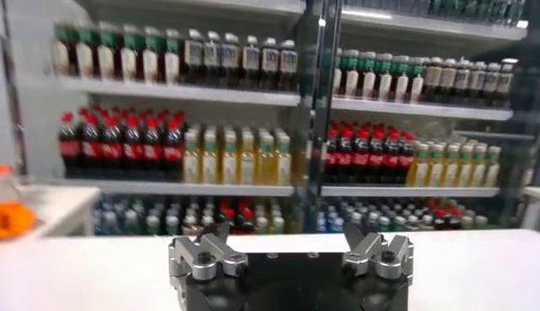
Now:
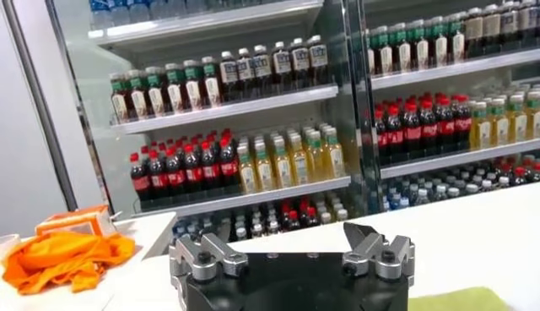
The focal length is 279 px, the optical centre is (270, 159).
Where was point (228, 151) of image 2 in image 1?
[175, 135]
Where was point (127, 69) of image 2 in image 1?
[78, 17]
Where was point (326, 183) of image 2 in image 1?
[268, 189]
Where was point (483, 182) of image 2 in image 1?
[410, 216]
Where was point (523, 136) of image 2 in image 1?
[451, 183]
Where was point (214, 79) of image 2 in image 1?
[176, 57]
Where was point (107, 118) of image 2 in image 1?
[41, 65]
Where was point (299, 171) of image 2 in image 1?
[245, 171]
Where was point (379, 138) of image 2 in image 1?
[328, 156]
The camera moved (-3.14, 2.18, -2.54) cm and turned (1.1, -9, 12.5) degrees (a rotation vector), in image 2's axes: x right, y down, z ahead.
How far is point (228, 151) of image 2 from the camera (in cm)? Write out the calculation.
In image 1: (175, 135)
Lens distortion: small
Without the rotation = (175, 135) rotated by (-1.1, 9, -12.5) degrees = (219, 157)
Disparity in x = 219 - 228 = -9 px, too small to triangulate
Depth ≈ 109.4 cm
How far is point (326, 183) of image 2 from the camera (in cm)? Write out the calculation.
In image 1: (268, 189)
Lens distortion: small
Without the rotation = (268, 189) rotated by (-1.1, 9, -12.5) degrees = (319, 190)
Disparity in x = 319 - 326 = -7 px, too small to triangulate
Depth ≈ 110.4 cm
